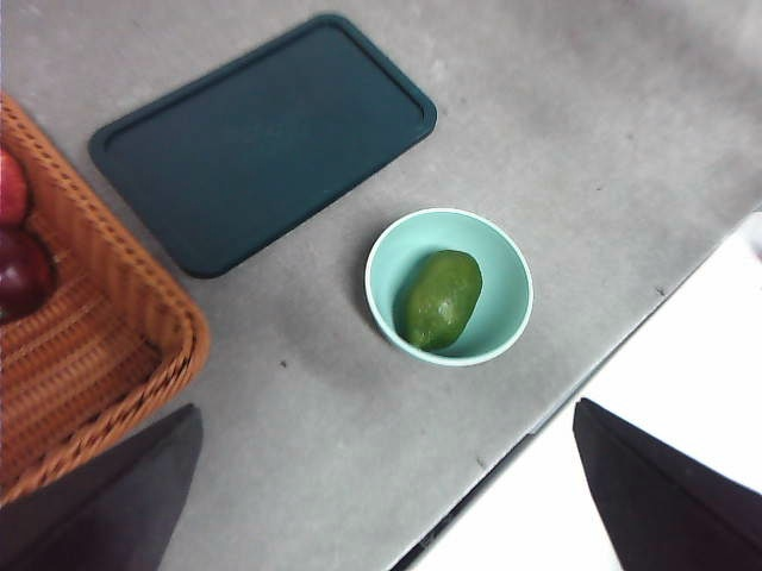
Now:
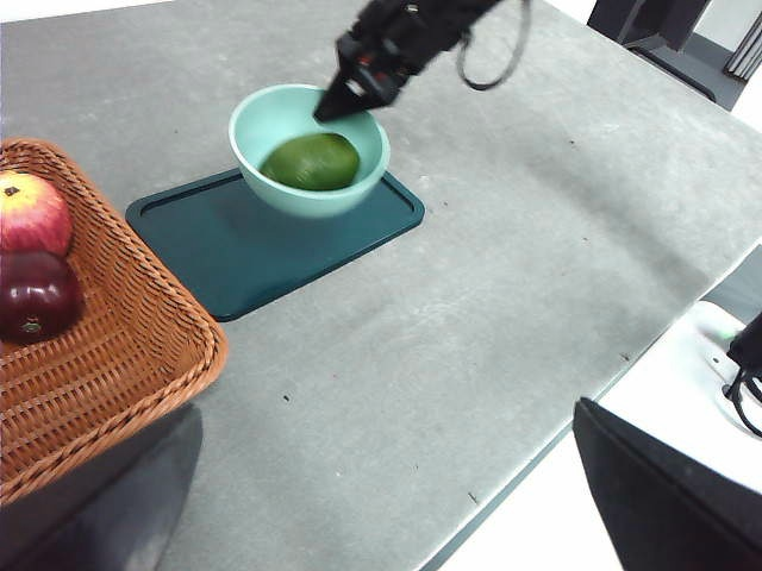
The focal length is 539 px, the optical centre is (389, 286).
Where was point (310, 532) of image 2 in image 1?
[313, 507]
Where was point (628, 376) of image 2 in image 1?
[662, 311]
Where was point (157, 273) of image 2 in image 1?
[121, 246]
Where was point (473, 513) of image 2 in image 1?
[478, 478]
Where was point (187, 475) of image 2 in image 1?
on the gripper
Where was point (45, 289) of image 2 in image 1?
[4, 275]
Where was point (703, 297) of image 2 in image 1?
[758, 209]
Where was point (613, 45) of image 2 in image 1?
out of view
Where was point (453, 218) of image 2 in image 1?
[471, 120]
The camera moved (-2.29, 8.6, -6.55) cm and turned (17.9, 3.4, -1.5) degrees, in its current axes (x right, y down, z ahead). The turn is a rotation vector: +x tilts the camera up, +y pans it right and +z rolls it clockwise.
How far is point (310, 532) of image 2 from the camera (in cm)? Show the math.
Match in image 1: (313, 507)
Lens distortion: small
Corrected for the turn = (313, 507) rotated by (-17.9, -3.4, 1.5) degrees = (250, 743)
Disparity in y = 743 − 532 = 211 px
Pixels from centre = 743 − 286 = 457 px
Depth = (focal length × move down − pixels from centre × move ahead) / disparity = (539 × 8.6 − 457 × (-6.55)) / 211 = (4635.4 − (-2993.35)) / 211 = 7628.75 / 211 = 36.2 cm
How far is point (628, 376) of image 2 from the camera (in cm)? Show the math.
Match in image 1: (662, 311)
Lens distortion: small
Corrected for the turn = (662, 311) rotated by (-17.9, -3.4, 1.5) degrees = (637, 492)
Disparity in y = 492 − 376 = 116 px
Pixels from centre = 492 − 286 = 206 px
Depth = (focal length × move down − pixels from centre × move ahead) / disparity = (539 × 8.6 − 206 × (-6.55)) / 116 = (4635.4 − (-1349.3)) / 116 = 5984.7 / 116 = 51.6 cm
